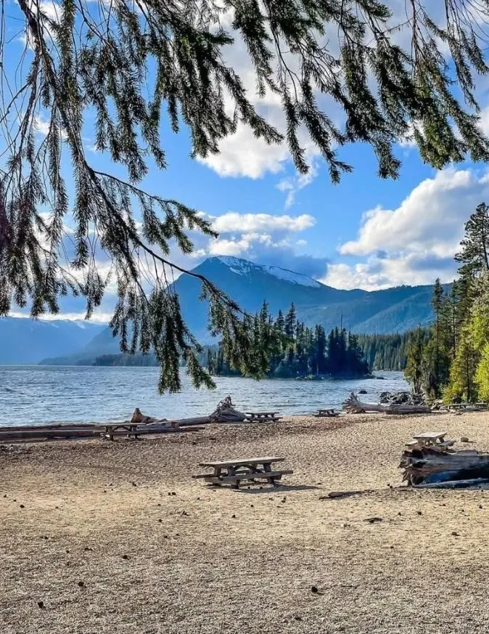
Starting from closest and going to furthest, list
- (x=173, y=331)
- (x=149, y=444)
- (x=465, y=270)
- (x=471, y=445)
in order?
(x=173, y=331) < (x=471, y=445) < (x=149, y=444) < (x=465, y=270)

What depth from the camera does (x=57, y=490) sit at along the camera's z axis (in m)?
11.7

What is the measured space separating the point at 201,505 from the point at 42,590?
15.2 feet

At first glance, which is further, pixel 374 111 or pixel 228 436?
pixel 228 436

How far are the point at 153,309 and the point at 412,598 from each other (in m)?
3.57

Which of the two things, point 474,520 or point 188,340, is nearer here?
point 188,340

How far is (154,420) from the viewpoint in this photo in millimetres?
29258

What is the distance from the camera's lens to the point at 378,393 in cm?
7250

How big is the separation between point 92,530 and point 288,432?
18.9 m

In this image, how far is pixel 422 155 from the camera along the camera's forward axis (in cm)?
334

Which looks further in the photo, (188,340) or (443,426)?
(443,426)

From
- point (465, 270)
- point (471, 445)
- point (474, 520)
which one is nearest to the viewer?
point (474, 520)

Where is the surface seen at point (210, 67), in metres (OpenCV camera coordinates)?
(-0.21, -1.51, 3.21)

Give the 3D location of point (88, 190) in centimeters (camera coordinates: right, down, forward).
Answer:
(-107, -86, 360)

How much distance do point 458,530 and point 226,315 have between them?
555 cm

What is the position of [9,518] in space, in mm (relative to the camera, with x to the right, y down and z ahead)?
(-3628, 3108, 8030)

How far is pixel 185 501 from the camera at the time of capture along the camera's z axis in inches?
388

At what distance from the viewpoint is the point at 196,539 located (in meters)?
6.85

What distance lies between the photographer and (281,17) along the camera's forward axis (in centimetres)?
300

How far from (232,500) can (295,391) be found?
66.3 metres

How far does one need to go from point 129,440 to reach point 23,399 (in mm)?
38213

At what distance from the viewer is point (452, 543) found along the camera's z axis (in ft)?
21.9

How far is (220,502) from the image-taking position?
9.75 m
